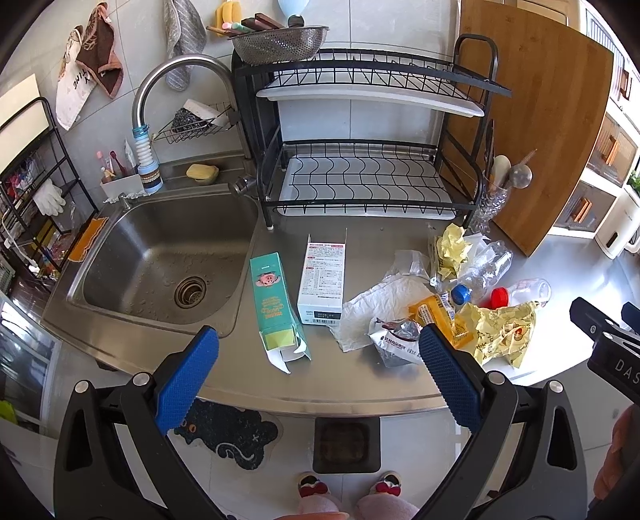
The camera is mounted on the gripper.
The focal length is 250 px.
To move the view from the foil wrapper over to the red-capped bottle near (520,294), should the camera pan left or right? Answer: Right
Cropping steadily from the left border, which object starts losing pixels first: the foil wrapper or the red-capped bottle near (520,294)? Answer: The foil wrapper
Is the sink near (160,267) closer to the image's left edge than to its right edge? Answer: Yes
